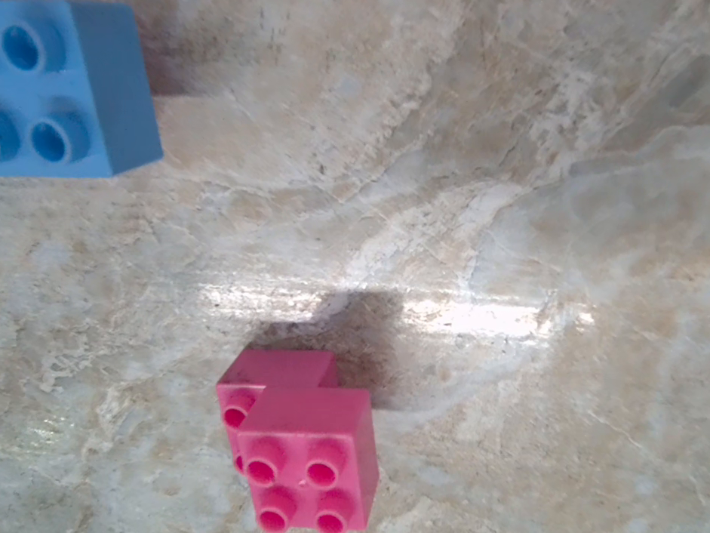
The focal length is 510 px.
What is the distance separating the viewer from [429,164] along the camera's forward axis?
0.138 metres

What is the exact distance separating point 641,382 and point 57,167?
0.160m

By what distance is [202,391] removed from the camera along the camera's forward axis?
0.616 ft

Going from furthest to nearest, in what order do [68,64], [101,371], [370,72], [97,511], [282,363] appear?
[97,511] > [101,371] > [282,363] > [370,72] > [68,64]

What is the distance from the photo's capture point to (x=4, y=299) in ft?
0.635

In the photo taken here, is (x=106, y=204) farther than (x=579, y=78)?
Yes

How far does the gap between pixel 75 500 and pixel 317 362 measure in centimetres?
13.3

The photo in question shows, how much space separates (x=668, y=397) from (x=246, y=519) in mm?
162

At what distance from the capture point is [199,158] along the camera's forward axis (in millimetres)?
155

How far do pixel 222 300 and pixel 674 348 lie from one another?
0.460ft

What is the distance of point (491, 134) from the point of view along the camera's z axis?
130 mm

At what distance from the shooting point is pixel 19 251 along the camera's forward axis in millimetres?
184

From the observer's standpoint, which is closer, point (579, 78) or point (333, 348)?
point (579, 78)

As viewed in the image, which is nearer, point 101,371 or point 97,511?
point 101,371

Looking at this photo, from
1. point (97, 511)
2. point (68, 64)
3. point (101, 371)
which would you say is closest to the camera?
point (68, 64)

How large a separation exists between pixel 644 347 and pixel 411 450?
8.4 cm

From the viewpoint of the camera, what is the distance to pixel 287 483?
13.9cm

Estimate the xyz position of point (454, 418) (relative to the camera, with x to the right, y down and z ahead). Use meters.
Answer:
(0.034, 0.048, 0.165)

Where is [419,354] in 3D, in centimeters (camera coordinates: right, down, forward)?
(2.1, 2.6, 16.0)

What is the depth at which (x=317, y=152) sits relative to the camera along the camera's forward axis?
145 mm

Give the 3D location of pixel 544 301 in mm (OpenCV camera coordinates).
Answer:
(56, 10, 142)

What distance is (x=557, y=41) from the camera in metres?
0.119
